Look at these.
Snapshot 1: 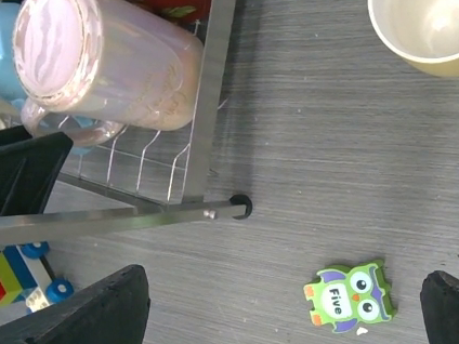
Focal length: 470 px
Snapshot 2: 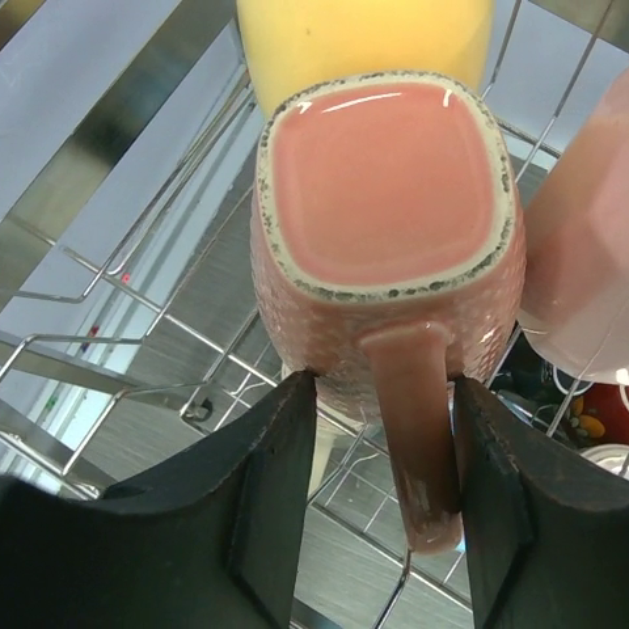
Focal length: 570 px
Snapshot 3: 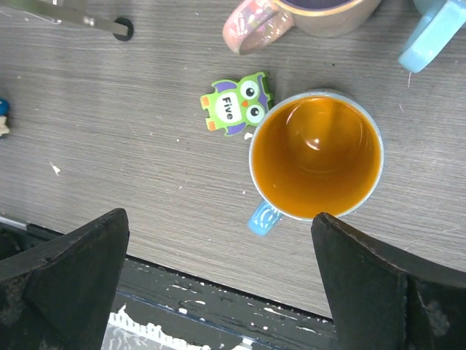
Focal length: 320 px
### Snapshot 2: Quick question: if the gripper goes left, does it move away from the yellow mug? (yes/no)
no

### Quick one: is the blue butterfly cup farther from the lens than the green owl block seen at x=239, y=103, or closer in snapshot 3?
closer

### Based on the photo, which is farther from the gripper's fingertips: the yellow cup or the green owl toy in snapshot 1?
yellow cup

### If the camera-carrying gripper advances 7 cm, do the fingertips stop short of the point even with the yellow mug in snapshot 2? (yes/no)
no

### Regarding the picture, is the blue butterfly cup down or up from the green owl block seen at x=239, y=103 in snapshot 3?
up

